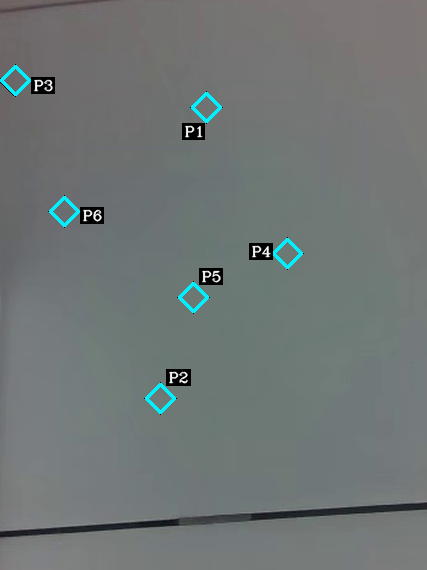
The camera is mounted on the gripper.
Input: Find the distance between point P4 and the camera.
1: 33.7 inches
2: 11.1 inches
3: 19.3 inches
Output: 3
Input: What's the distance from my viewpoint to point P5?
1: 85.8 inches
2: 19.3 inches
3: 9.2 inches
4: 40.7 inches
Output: 2
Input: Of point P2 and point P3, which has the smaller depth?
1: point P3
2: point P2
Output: 2
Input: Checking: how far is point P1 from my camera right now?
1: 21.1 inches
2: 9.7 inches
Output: 1
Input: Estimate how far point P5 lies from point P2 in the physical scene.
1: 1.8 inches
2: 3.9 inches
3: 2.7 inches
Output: 3
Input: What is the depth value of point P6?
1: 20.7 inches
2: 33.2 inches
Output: 1
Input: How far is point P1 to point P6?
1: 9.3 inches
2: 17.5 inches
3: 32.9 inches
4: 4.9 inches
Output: 4
